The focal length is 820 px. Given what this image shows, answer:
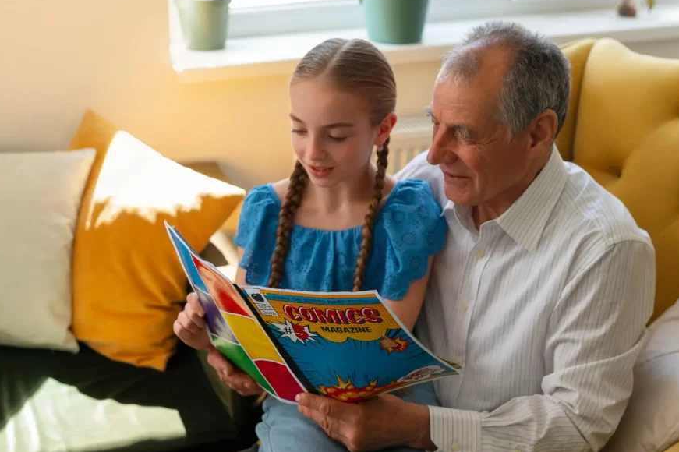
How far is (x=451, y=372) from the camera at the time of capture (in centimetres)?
120

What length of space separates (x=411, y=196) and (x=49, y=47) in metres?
1.16

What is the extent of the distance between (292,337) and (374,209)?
0.34 m

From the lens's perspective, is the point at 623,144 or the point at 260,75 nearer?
the point at 623,144

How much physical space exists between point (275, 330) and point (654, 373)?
67 cm

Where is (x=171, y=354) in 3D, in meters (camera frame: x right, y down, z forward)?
(-0.39, 0.30, 1.88)

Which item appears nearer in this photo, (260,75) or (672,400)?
(672,400)

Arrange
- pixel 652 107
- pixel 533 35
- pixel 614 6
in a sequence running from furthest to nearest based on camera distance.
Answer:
pixel 614 6 > pixel 652 107 > pixel 533 35

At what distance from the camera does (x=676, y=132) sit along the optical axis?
62.6 inches

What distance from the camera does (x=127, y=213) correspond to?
6.06 feet

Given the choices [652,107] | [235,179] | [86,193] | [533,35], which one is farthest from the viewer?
[235,179]

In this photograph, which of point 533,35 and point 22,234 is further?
point 22,234

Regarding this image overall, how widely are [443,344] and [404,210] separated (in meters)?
0.25

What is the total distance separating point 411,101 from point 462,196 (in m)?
1.15

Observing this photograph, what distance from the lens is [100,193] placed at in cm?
189

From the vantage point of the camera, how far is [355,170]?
1.40 meters

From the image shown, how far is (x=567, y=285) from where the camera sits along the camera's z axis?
4.25 feet

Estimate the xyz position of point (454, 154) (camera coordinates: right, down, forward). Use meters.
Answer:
(0.19, -0.12, 1.35)

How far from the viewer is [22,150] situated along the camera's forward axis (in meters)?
2.17

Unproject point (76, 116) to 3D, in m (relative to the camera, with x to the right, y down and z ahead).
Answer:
(-0.71, -0.29, 2.18)

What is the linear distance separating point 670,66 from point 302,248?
0.83m

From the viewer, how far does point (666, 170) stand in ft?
5.23

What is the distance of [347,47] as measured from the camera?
1371 millimetres
